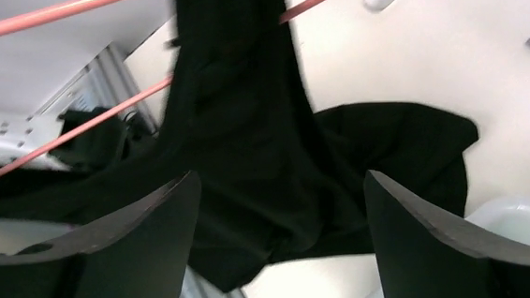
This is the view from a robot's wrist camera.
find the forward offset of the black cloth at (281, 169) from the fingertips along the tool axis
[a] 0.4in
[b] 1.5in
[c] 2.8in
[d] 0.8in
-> [c]
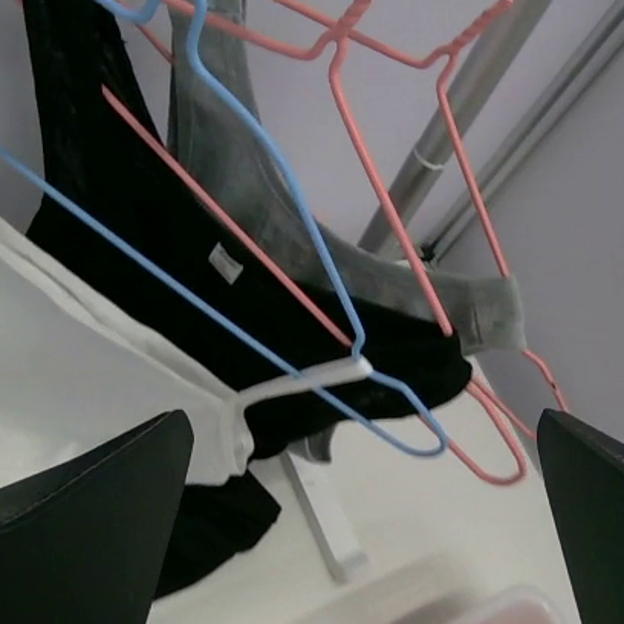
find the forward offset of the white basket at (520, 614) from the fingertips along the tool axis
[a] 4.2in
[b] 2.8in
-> [b]
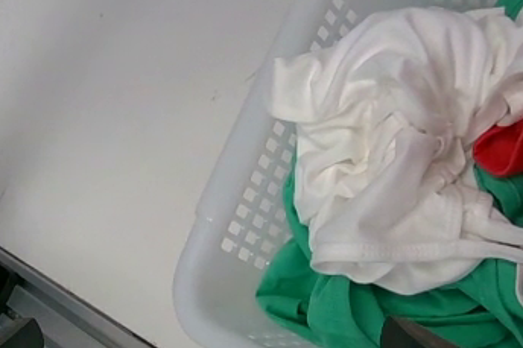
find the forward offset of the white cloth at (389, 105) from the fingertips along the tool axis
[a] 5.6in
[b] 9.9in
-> [a]
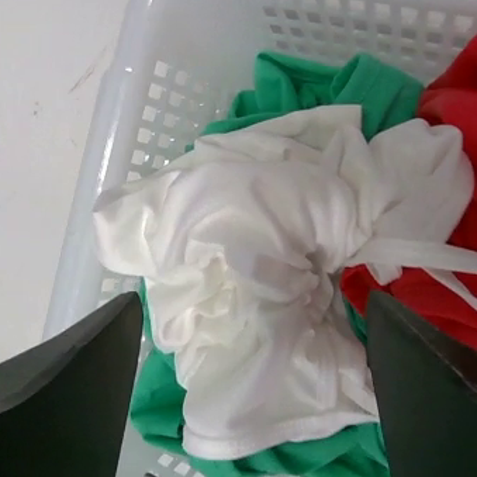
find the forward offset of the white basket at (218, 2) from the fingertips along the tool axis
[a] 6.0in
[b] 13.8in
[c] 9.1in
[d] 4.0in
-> [a]
